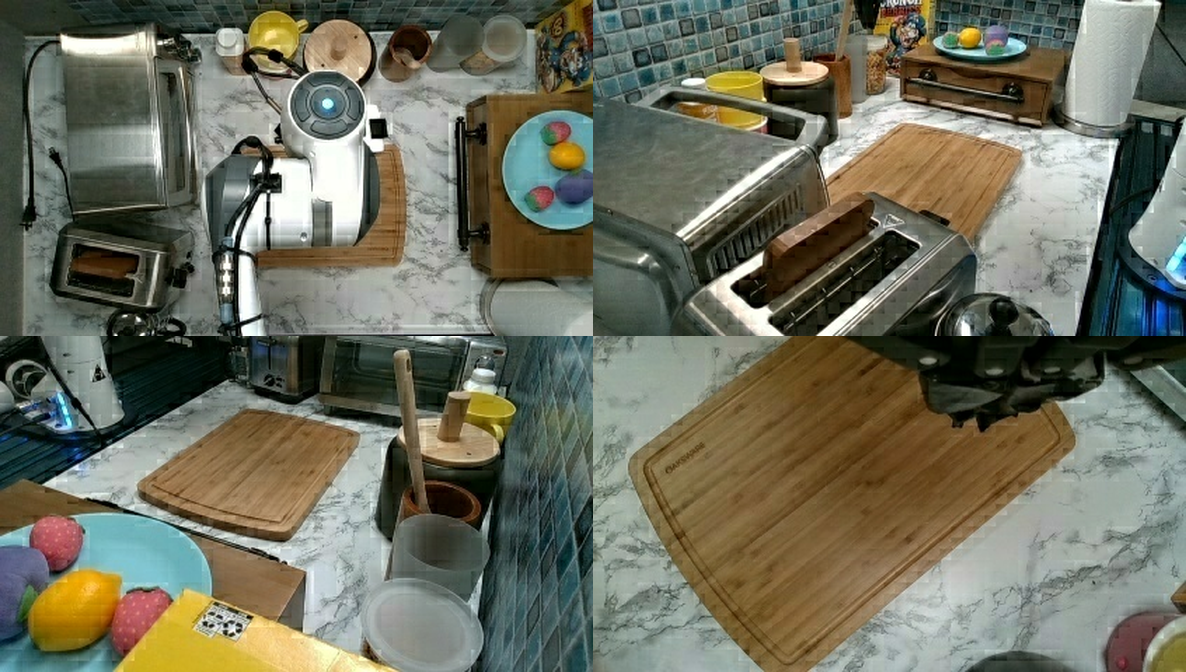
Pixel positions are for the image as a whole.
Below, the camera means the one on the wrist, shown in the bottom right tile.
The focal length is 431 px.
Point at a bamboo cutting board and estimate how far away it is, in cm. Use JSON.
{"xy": [831, 504], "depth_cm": 44.9}
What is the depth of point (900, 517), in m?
0.447
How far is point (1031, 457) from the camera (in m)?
0.459
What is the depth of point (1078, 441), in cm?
47.8
